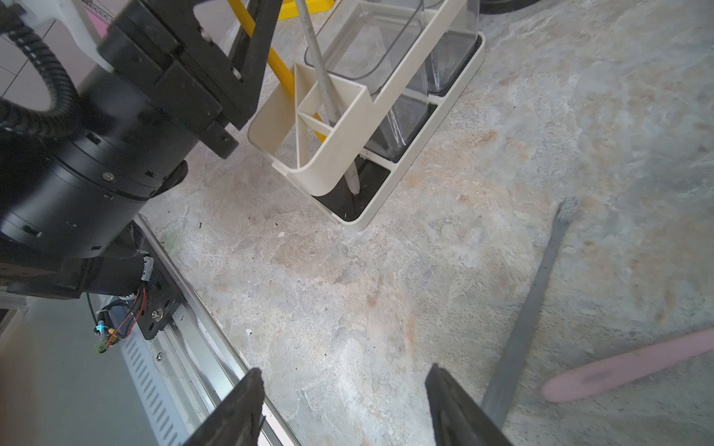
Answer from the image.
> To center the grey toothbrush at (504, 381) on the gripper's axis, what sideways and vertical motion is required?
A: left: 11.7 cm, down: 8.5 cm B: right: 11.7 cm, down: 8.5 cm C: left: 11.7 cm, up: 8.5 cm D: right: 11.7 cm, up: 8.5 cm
B
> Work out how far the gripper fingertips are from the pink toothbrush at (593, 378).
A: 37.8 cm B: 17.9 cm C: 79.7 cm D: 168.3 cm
B
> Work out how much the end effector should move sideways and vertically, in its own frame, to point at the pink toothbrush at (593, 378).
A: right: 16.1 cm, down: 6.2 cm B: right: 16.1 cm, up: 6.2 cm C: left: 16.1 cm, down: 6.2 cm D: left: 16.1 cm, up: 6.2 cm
A
